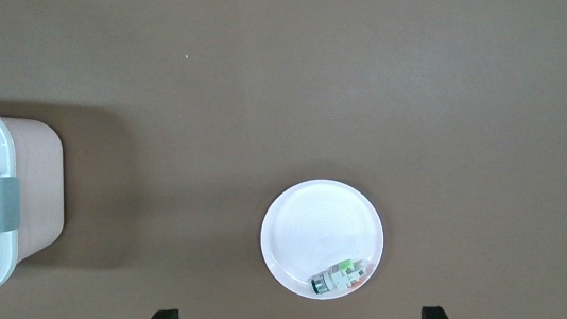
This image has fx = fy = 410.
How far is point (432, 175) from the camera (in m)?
0.62
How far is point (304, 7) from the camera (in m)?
0.60
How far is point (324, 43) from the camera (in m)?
0.60
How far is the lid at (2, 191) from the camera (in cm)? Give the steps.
Real size ≈ 19.6 cm
Opposite edges: (2, 121), (2, 282)
Size in pixels = 282 - 121 = 161 px
Depth = focal length * real size / size in pixels = 410 * 19.6 / 161 = 49.9 cm
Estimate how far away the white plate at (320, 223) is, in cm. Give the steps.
Real size ≈ 18.3 cm
Opposite edges: (261, 239), (382, 239)
Size in pixels = 382 - 261 = 121 px
Depth = focal length * real size / size in pixels = 410 * 18.3 / 121 = 62.0 cm
